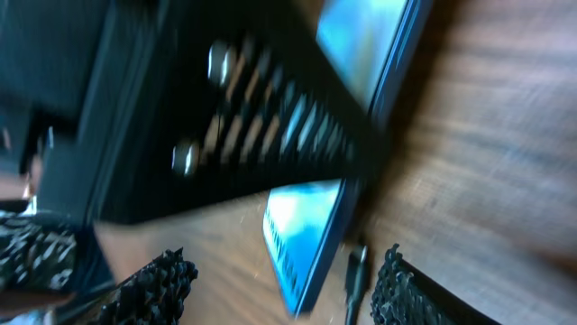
Of the two, the spot at pixel (326, 178) and the spot at pixel (261, 311), the farther is the spot at pixel (261, 311).
The camera is separated from the spot at pixel (117, 205) by 0.055 m.
Measured from the camera, the spot at pixel (204, 190) is 0.066 m away.
Looking through the camera, the spot at pixel (291, 23) is about 0.060 m away.
The spot at pixel (239, 186) lies at roughly 0.072 m from the camera.
Looking through the camera, the spot at pixel (189, 132) is about 0.058 m away.
